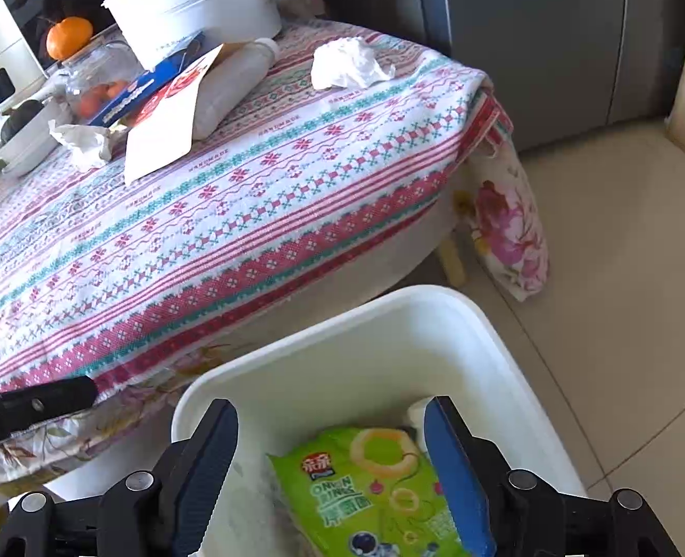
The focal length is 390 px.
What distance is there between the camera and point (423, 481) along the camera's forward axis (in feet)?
0.963

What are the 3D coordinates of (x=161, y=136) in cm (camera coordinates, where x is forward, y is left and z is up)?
(31.6, 16.8, 13.5)

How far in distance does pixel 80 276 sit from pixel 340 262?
220 millimetres

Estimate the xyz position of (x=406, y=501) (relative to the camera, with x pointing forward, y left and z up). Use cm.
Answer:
(28.3, -5.5, -18.6)

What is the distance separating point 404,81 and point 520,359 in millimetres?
366

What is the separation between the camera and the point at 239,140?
0.328 m

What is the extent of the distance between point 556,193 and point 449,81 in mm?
437

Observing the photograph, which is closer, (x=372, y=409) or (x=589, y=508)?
(x=589, y=508)

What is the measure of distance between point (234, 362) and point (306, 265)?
8.3 cm

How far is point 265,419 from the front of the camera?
28.2 cm

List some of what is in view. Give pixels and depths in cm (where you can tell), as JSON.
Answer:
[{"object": "white bin", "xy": [331, 330], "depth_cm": 25.3}, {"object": "green onion-ring snack bag", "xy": [378, 512]}, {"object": "tablecloth", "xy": [207, 242], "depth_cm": 25.5}]

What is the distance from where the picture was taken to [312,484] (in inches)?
11.62

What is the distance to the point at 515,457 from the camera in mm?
217

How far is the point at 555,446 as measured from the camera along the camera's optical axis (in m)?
0.182

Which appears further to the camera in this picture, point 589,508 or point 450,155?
point 450,155

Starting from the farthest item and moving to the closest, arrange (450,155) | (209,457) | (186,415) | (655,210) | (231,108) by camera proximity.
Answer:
(655,210) → (231,108) → (450,155) → (186,415) → (209,457)

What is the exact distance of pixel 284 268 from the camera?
0.258 m

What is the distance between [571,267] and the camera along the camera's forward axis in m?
0.521
